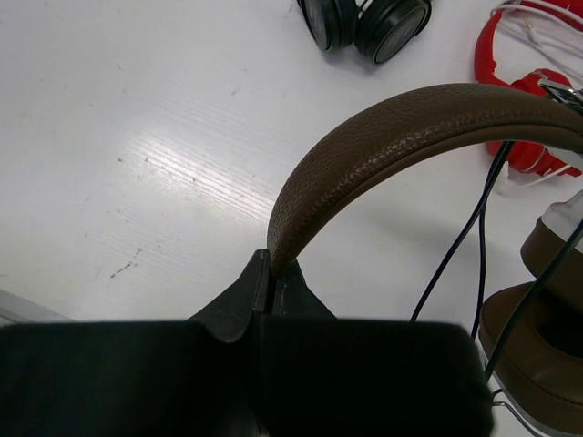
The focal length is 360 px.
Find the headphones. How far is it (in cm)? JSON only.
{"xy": [379, 26], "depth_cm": 31.0}
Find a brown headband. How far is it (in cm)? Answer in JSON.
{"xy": [417, 125], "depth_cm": 9.9}
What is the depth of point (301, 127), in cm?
36.1
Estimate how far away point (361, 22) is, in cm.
31.6
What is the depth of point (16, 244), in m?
0.340
